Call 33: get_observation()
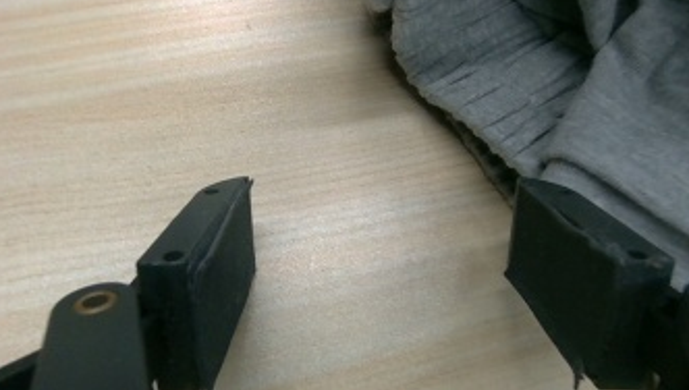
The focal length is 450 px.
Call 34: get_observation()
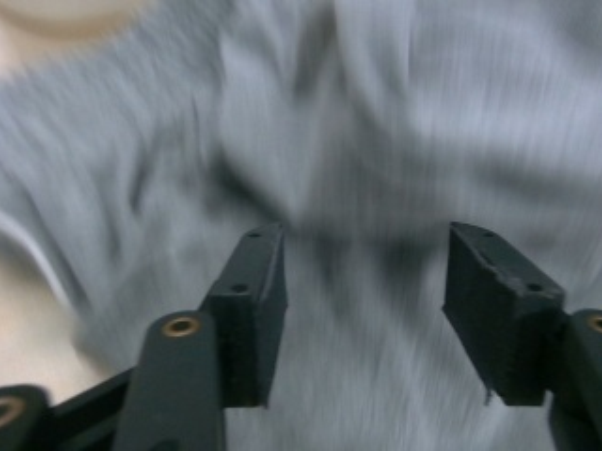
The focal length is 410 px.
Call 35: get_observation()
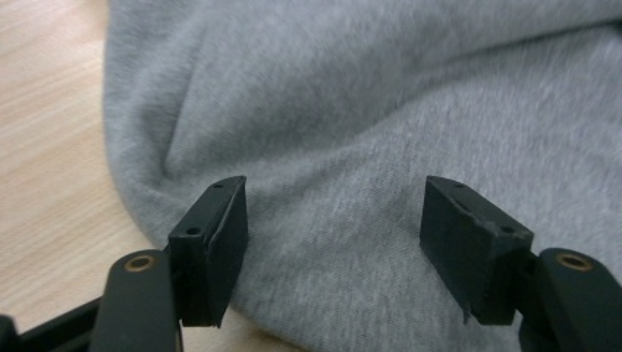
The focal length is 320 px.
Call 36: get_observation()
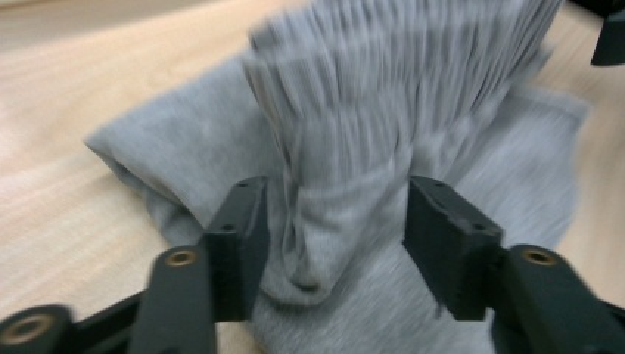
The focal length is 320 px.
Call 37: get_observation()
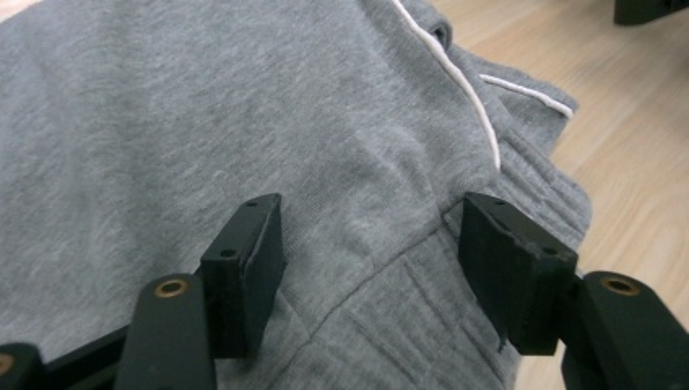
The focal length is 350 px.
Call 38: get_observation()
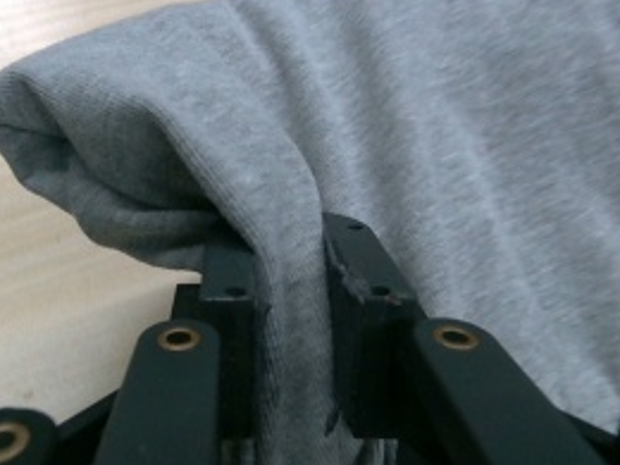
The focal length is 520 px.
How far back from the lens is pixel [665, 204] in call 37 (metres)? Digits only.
0.166
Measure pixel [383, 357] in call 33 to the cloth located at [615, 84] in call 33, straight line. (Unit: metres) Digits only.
0.084
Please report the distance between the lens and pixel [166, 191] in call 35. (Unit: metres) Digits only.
0.097
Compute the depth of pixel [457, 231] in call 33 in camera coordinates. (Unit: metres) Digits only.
0.119
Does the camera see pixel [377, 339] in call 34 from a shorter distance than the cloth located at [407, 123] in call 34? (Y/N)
N
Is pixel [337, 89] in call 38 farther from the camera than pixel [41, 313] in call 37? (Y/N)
Y
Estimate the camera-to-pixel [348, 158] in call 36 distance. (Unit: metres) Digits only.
0.131
